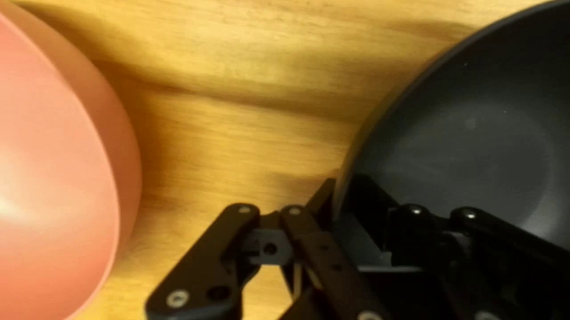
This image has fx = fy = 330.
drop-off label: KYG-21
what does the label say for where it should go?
the drop-off label says KYG-21.
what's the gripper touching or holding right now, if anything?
it looks like it has its fingers around the rim of the black bowl.
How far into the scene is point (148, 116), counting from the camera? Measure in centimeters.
18.6 centimetres
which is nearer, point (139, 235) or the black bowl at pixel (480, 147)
the black bowl at pixel (480, 147)
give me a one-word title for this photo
bowls
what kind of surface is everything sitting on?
everything is sitting on a light wooden surface.
